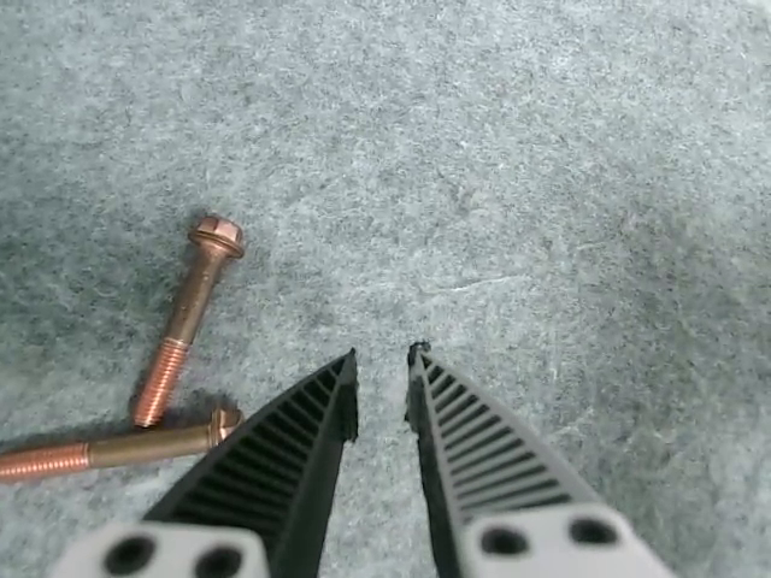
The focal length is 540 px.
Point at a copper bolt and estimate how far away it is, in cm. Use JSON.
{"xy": [218, 235], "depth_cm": 19.2}
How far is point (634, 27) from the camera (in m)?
0.289
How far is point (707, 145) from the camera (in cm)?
28.0
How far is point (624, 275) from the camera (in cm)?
24.5
